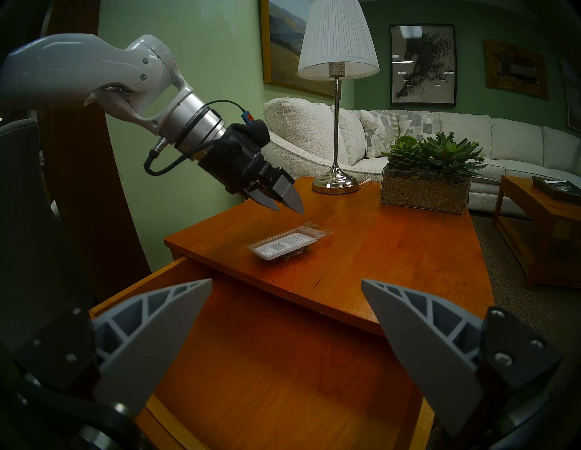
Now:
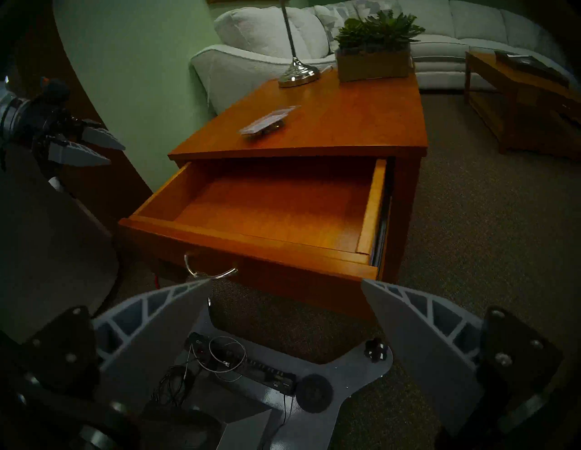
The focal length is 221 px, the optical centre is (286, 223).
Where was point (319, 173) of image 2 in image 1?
[340, 323]
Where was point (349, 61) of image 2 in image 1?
[397, 184]
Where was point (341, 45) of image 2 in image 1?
[391, 164]
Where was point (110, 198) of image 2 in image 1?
[97, 253]
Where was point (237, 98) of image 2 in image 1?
hidden
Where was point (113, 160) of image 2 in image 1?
[114, 214]
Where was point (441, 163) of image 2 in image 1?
hidden
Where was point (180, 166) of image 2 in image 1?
[174, 258]
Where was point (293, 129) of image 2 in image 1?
[318, 261]
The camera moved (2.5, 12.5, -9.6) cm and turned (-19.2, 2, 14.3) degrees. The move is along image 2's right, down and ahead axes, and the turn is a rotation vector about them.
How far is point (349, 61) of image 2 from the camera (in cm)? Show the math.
Same point in image 1: (397, 184)
Lens distortion: too large to triangulate
Depth ≈ 55.4 cm
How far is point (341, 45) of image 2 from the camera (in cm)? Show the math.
Same point in image 1: (391, 164)
Lens distortion: too large to triangulate
Depth ≈ 54.9 cm
